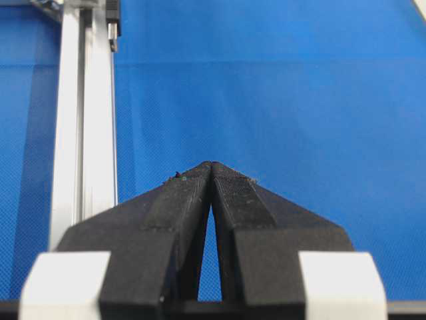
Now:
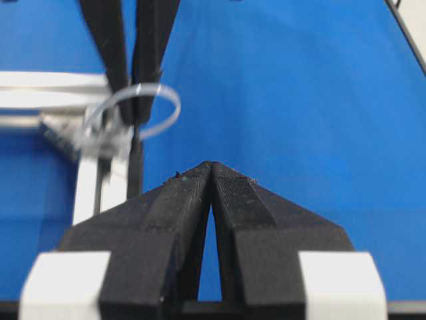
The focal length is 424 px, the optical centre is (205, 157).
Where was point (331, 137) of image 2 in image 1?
[293, 10]
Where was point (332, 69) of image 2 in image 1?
out of view
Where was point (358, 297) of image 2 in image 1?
on the gripper
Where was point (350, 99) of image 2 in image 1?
out of view
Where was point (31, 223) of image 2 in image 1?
[24, 70]
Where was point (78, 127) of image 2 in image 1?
out of view
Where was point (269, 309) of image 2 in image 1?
on the gripper
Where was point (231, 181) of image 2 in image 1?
on the gripper
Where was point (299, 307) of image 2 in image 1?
on the gripper
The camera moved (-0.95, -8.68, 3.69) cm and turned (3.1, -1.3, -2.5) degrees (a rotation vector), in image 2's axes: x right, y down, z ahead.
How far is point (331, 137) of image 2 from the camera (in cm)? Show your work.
Same point in image 1: (293, 10)
Lens distortion: small
Without the rotation = (293, 10) rotated by (-3.1, 1.3, 2.5) degrees = (307, 39)
Shift in y = 39 - 137 = -98 px
Pixels from centre = 39 - 157 = -118 px
Depth = (focal length * move down - pixels from centre * move ahead) / shift = (424 * (-8.68) - (-118) * 3.69) / (-98) = (-3680.32 - (-435.42)) / (-98) = -3244.9 / (-98) = 33.1 cm
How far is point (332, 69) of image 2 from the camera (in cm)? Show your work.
Same point in image 1: out of view, so can't triangulate
Depth: about 37.6 cm
